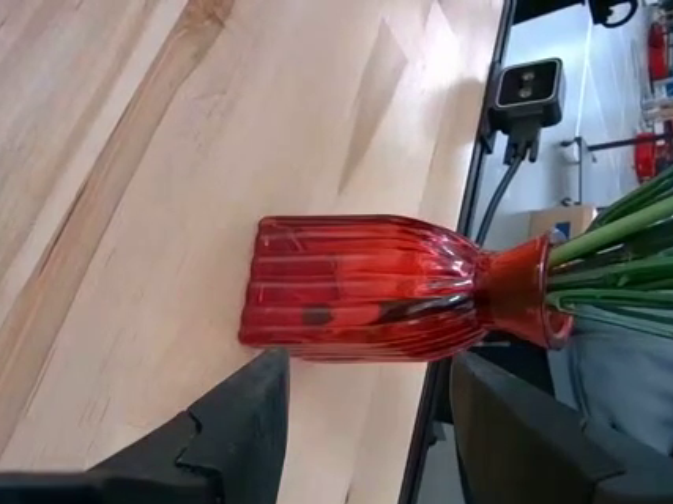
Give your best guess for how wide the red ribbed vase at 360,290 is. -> I'd estimate 5.0 centimetres.
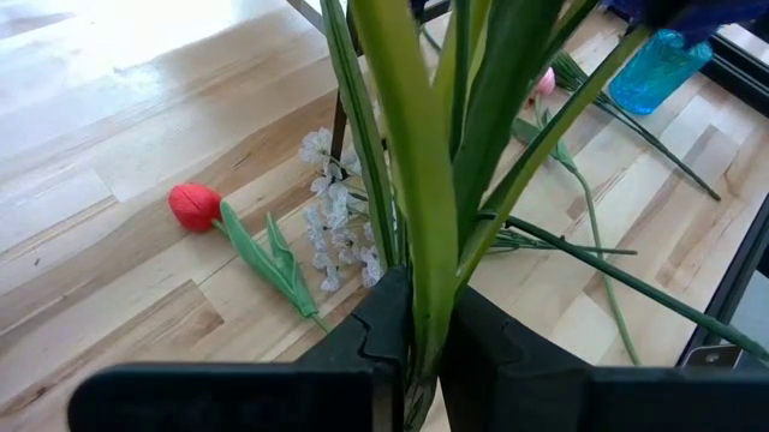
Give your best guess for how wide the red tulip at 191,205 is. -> I'd estimate 3.5 centimetres.
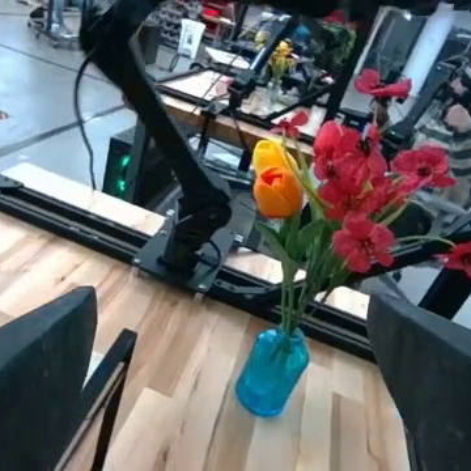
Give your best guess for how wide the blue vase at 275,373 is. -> I'd estimate 6.0 centimetres.
